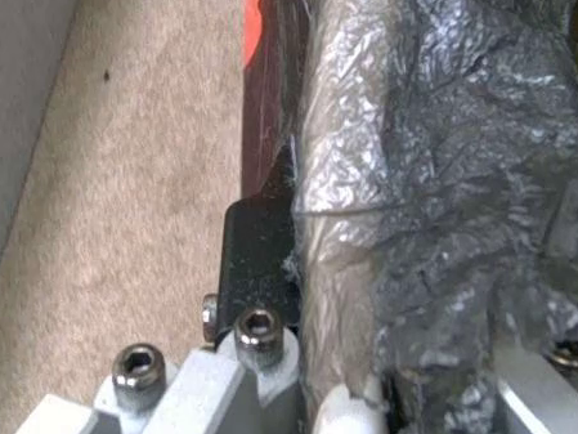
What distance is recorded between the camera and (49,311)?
610 millimetres

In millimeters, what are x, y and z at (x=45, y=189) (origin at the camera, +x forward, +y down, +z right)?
(679, -22, -267)

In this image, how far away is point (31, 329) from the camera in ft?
1.981

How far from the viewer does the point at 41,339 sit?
59.7cm

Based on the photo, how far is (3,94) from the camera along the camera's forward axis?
25.60 inches

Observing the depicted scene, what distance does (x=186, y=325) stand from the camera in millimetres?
569

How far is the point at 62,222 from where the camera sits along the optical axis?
2.144 feet

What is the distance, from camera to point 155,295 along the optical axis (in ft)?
1.936

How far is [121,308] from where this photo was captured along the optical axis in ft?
1.939

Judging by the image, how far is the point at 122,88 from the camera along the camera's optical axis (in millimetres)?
723
